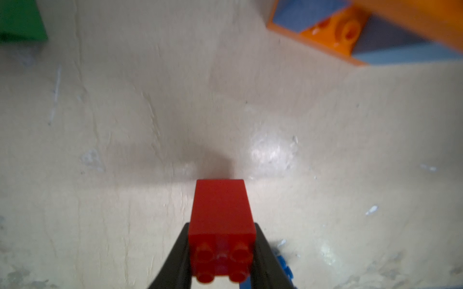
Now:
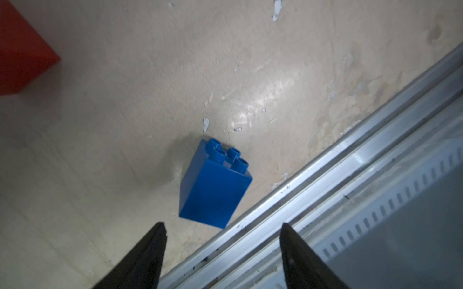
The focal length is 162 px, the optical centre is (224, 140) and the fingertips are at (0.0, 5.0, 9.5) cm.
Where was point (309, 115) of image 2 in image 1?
[347, 272]
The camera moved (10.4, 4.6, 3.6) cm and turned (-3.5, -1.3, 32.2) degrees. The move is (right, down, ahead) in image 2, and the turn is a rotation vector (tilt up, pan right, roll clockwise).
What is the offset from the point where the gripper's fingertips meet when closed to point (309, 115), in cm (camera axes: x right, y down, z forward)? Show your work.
In image 1: (347, 272)
Lens distortion: small
With the camera's turn undone = (347, 272) rotated by (3.5, 1.3, -32.2) degrees = (397, 175)
Parallax in x = 397 - 309 = 88 px
Pixels from centre = 397 - 224 = 173 px
Depth = (focal length · move right - pixels from centre · move ahead) / parallax = (162 · 10.4 - 173 · 3.6) / 88 = (1684.8 - 622.8) / 88 = 1062 / 88 = 12.1 cm
Right of the camera ≈ 6.5 cm
Down from the camera ≈ -1.7 cm
Offset = (right, down, depth) - fingertips = (6.5, -1.7, 12.1) - (0.0, 5.0, 9.5) = (6.5, -6.7, 2.6) cm
Would closing now pinch that exact spot? no
